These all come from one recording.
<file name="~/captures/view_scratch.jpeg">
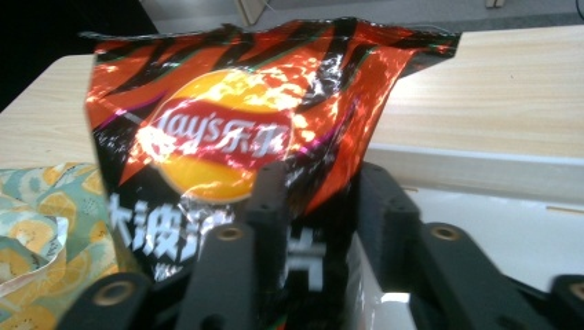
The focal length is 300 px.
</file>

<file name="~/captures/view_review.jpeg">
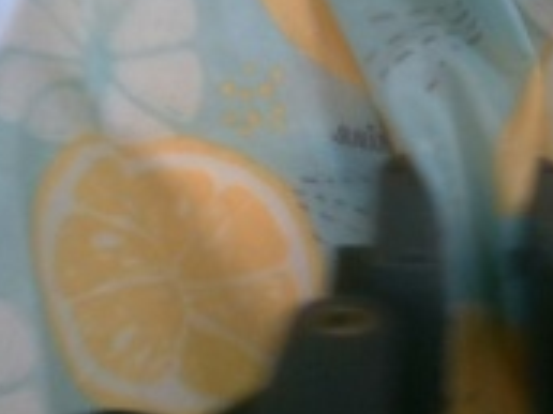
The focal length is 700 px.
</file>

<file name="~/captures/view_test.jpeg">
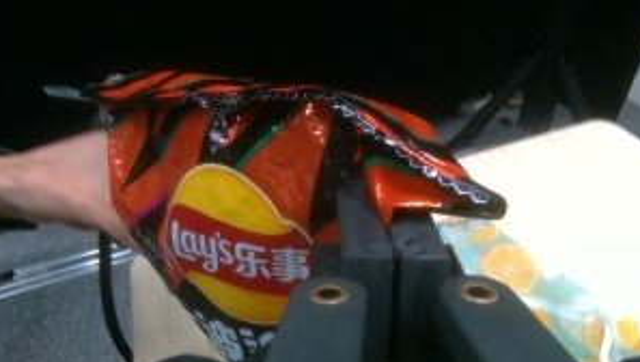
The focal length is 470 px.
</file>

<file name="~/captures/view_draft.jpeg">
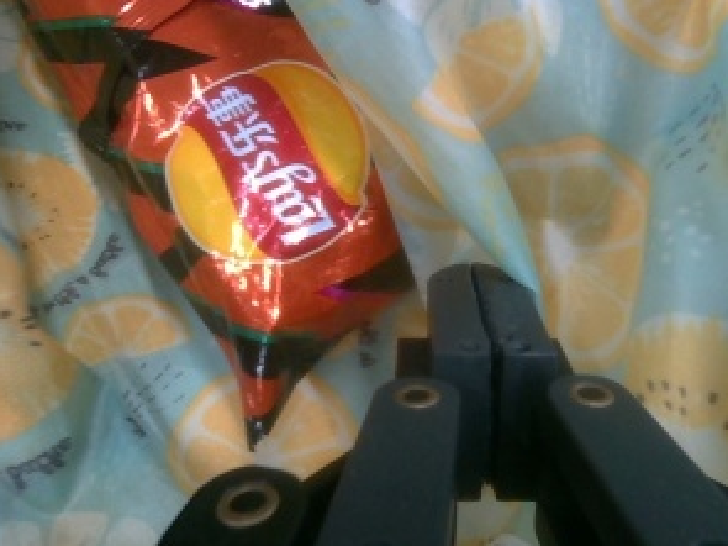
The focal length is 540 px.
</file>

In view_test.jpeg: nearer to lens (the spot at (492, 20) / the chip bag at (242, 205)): the chip bag at (242, 205)
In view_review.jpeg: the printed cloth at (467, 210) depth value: 9.0cm
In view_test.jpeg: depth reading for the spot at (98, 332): 111.1cm
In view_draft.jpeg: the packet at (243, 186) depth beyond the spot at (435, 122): 2.3cm
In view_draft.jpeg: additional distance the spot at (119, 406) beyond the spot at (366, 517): 8.7cm
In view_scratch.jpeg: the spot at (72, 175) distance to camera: 31.0cm
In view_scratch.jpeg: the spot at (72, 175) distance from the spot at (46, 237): 8.4cm
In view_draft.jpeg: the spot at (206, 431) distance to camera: 12.4cm
